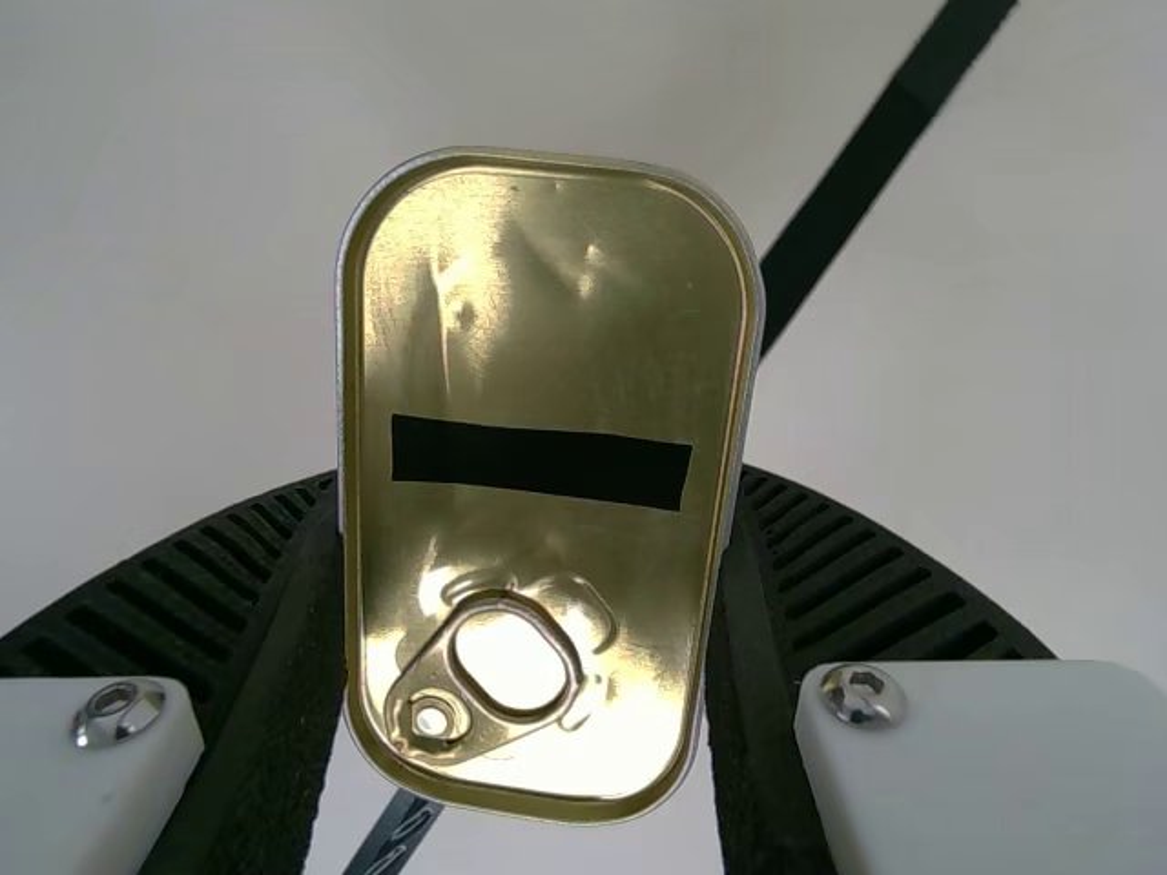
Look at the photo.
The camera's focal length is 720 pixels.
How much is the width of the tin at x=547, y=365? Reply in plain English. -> About 5.4 centimetres, judging by the image.
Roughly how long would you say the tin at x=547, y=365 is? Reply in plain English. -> Probably 9.3 centimetres.
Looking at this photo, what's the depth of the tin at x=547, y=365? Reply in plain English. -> Close to 9.4 centimetres.
